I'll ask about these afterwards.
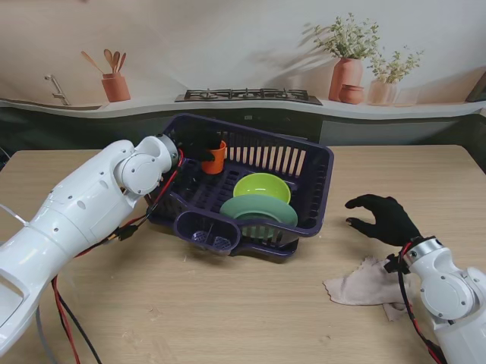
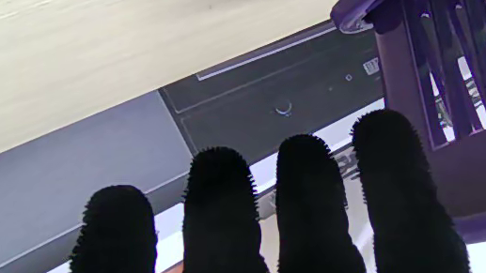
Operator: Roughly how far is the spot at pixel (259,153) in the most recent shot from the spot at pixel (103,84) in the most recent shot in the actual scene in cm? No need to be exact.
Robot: 20
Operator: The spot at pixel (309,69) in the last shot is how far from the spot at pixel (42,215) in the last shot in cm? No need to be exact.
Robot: 32
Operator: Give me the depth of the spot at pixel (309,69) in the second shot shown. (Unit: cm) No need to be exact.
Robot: 60
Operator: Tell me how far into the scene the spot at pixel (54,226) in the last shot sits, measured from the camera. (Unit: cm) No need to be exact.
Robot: 52
